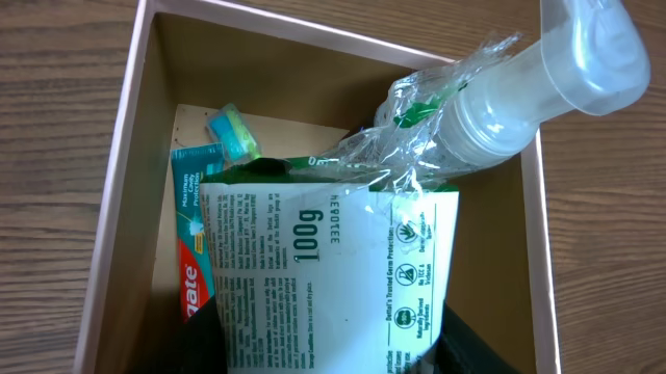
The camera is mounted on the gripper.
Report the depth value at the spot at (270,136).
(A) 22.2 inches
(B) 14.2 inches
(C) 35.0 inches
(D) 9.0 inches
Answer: D
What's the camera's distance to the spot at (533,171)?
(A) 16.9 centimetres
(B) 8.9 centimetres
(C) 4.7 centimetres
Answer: A
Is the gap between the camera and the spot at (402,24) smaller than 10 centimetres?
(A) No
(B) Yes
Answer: A
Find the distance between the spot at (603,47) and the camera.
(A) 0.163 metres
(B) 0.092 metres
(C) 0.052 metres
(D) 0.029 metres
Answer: B
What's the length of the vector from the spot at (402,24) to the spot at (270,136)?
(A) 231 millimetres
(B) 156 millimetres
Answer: B
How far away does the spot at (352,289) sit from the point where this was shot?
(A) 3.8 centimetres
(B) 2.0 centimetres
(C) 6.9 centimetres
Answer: C
